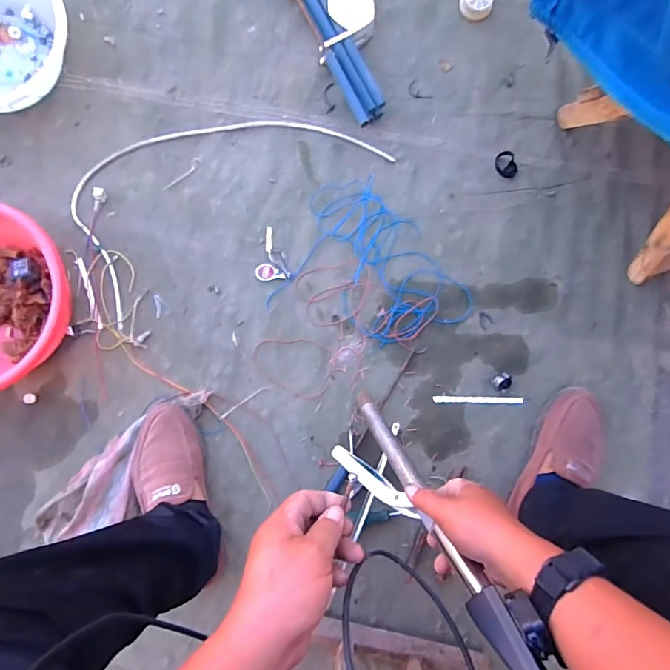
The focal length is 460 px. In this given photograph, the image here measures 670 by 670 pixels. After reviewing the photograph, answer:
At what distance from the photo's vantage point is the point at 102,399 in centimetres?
69.8

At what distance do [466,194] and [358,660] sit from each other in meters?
0.725

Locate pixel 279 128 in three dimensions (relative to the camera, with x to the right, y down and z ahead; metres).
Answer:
(-0.087, -0.324, 0.735)

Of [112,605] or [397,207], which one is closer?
[112,605]

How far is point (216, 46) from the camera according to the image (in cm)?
74.5

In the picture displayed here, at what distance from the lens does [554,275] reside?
28.40 inches

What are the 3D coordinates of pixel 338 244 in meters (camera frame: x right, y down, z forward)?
(0.006, -0.139, 0.718)

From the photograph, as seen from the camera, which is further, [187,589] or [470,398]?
[470,398]

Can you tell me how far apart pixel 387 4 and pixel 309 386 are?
620 millimetres

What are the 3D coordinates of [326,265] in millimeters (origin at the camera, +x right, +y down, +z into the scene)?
(-12, -107, 719)

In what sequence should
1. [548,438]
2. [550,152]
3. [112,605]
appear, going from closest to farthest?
[112,605] < [548,438] < [550,152]

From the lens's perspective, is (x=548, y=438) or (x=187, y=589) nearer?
(x=187, y=589)

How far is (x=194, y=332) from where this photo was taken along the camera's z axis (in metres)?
0.710

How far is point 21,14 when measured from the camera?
72.1cm

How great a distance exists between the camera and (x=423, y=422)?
700 mm

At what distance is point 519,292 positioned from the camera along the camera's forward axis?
2.333 ft

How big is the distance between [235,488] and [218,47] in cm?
68.9

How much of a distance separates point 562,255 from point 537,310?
9.8cm

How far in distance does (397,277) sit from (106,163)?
1.573 feet

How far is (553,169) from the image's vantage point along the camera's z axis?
738mm

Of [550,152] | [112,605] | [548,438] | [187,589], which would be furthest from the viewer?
[550,152]

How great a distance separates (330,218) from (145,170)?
29.3 centimetres

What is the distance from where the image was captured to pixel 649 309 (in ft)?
2.408
